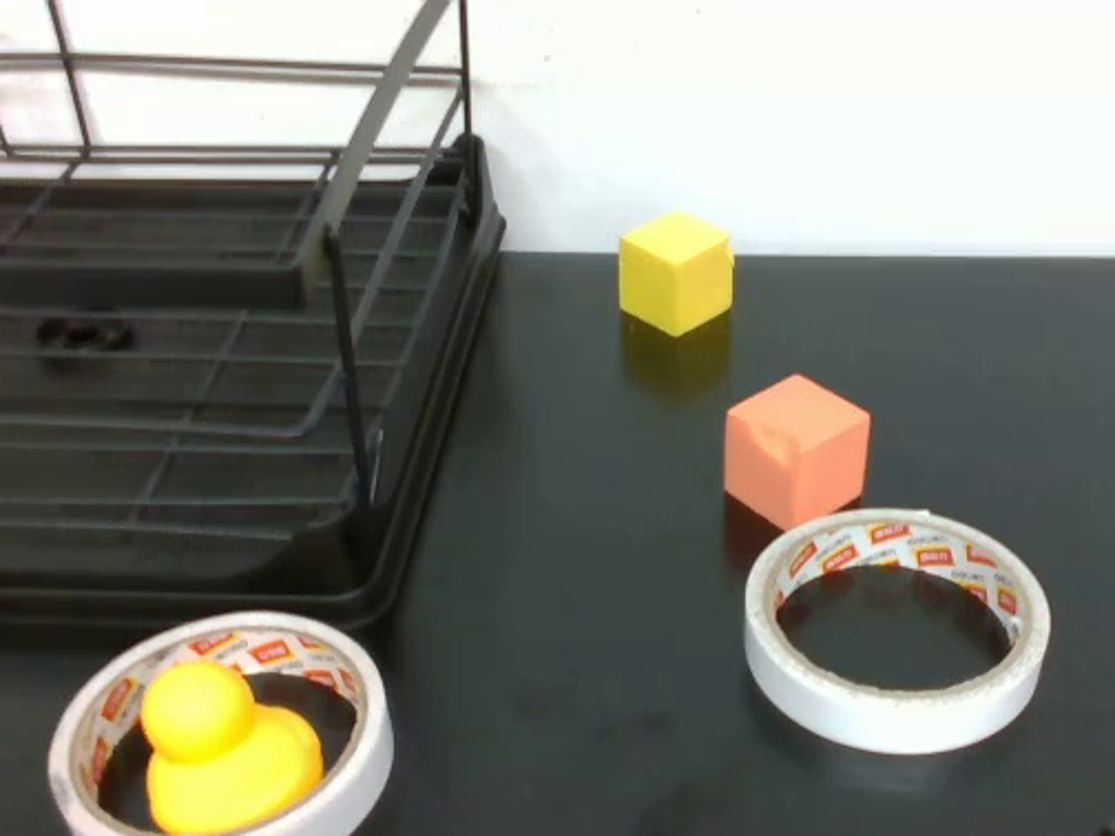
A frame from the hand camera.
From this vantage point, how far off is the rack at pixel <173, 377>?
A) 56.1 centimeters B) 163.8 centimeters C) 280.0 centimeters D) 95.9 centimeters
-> A
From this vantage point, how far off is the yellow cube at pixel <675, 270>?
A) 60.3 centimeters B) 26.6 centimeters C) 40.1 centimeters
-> A
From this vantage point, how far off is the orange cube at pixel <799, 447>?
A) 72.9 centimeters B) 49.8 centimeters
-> B
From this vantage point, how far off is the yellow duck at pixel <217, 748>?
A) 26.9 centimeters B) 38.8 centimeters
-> B
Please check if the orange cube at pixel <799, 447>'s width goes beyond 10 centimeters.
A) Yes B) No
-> B
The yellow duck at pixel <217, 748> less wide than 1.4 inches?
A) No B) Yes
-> A
